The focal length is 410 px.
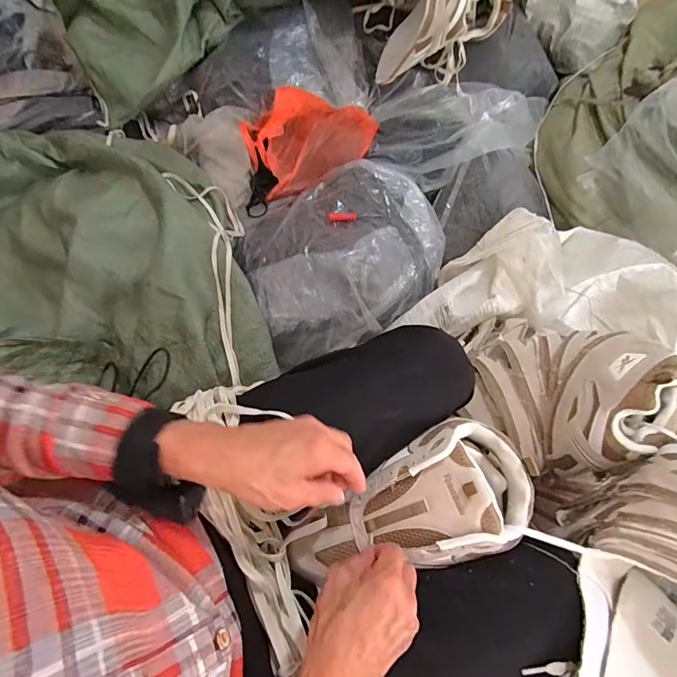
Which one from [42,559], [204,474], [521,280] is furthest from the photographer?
[521,280]

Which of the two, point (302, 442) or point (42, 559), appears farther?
point (302, 442)

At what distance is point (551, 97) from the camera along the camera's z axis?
3.079ft

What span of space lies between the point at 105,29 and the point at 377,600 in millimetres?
1132

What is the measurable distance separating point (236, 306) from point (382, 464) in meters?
0.371

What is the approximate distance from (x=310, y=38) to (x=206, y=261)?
0.618 m

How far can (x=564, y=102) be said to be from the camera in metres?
0.919

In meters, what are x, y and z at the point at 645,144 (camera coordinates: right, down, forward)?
(0.590, -0.373, 0.795)

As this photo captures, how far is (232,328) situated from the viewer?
653mm

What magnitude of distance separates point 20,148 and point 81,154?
0.104 metres

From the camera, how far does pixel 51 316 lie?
26.85 inches

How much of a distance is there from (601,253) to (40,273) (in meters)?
1.092

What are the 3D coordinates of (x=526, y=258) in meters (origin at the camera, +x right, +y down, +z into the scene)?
(0.334, -0.143, 0.735)

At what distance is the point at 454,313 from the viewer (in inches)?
28.48

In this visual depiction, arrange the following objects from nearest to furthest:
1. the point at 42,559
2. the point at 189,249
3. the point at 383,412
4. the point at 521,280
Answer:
the point at 42,559 < the point at 383,412 < the point at 189,249 < the point at 521,280

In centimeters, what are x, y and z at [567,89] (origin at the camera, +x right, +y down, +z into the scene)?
(51.4, -55.7, 92.6)

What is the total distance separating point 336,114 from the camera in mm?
863

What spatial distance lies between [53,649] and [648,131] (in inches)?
42.56

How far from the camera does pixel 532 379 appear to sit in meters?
0.467

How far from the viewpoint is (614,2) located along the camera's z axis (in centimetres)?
94.6

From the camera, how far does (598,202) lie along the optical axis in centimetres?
83.1

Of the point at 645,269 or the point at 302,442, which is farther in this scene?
the point at 645,269

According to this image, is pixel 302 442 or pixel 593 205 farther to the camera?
pixel 593 205
